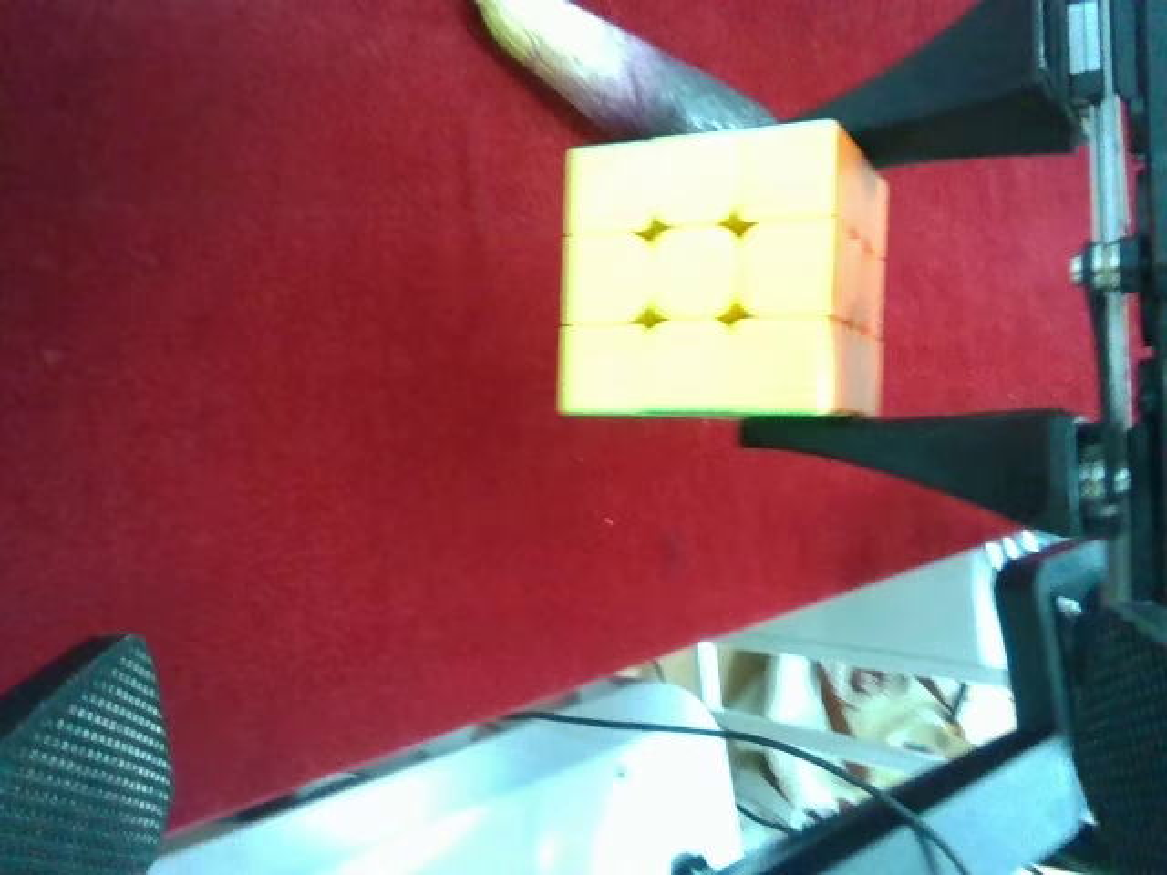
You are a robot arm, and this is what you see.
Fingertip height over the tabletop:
276 mm
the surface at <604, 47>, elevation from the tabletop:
30 mm
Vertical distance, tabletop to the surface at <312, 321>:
0 mm
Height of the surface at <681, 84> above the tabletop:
38 mm
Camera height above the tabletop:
370 mm
